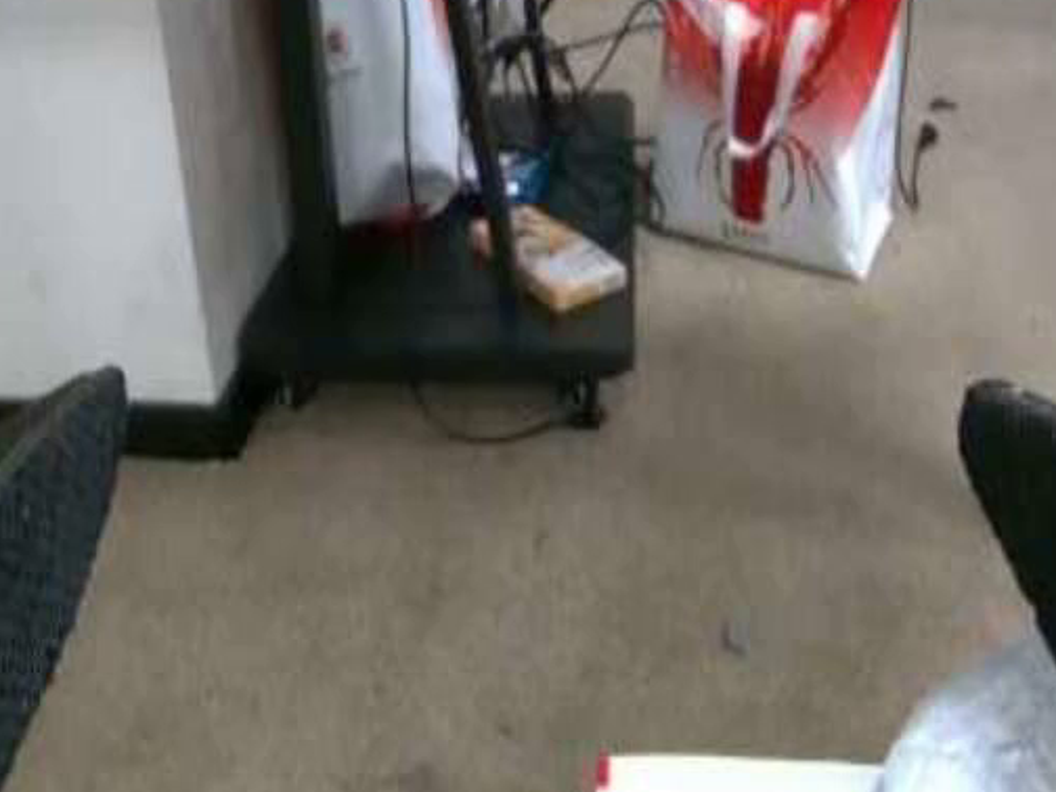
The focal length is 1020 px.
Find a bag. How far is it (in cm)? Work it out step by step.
Location: (780, 116)
Opposite edges: (662, 86), (900, 104)
Size in the image = sqrt((900 - 662)**2 + (104 - 86)**2) = 239 px
Actual size ~ 28.5 cm
Depth = focal length * actual size / size in the image = 1020 * 28.5 / 239 = 121.6 cm
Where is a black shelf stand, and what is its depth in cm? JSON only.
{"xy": [361, 304], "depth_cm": 110.8}
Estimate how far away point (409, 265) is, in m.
1.165
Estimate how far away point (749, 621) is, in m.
0.830
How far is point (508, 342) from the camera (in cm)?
103.4
